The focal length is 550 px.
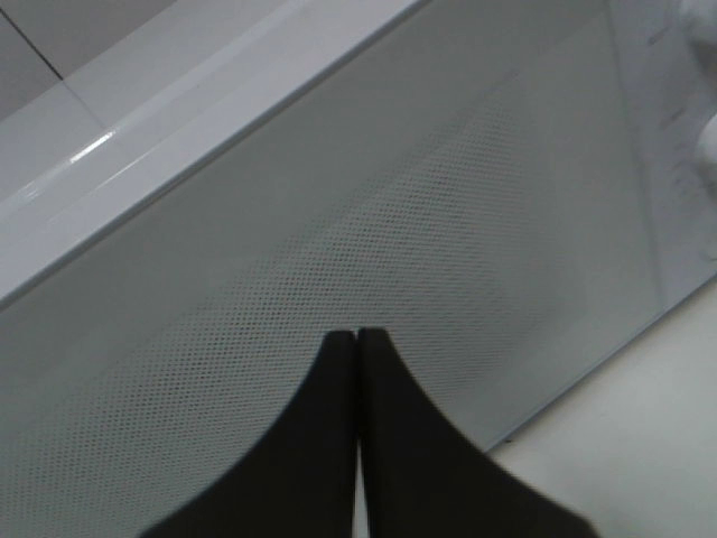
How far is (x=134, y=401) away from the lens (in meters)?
0.199

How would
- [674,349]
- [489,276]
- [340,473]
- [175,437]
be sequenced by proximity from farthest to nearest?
[674,349] → [489,276] → [175,437] → [340,473]

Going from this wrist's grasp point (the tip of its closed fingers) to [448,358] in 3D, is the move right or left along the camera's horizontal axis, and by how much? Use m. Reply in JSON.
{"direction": "right", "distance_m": 0.045}

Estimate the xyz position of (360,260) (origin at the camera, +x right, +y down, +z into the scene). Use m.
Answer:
(0.002, 0.006, 0.217)

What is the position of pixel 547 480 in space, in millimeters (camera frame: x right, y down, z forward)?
(107, 132, 314)

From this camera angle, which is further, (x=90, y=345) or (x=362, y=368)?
(x=90, y=345)

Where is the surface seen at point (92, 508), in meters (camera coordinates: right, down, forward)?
(-0.101, 0.100, 0.213)

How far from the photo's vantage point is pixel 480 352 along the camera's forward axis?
27.8 centimetres

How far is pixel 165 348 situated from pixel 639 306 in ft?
0.866

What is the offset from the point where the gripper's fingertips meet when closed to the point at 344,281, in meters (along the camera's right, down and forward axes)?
(-0.005, -0.017, 0.098)

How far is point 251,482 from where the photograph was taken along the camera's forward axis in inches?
2.66

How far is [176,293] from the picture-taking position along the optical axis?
0.617 ft

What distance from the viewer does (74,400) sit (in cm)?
18.9

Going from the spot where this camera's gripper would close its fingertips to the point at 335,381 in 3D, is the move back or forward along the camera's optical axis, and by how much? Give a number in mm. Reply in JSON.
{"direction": "back", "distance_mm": 26}

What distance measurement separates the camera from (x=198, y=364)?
20.4 cm

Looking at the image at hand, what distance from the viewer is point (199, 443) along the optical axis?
0.222 m

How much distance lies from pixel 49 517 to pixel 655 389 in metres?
0.308

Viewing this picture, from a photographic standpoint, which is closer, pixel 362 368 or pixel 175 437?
pixel 362 368

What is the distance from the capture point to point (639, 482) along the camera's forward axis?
29.2 centimetres

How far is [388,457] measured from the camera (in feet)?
0.239

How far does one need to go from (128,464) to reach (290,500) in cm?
17.6

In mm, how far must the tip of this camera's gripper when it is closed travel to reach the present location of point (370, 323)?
114

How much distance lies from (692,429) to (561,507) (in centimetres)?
29.3

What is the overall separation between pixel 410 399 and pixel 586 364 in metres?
0.279

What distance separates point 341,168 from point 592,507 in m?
0.232

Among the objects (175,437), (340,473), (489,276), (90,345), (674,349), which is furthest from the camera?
(674,349)

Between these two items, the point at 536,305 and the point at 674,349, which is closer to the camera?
the point at 536,305
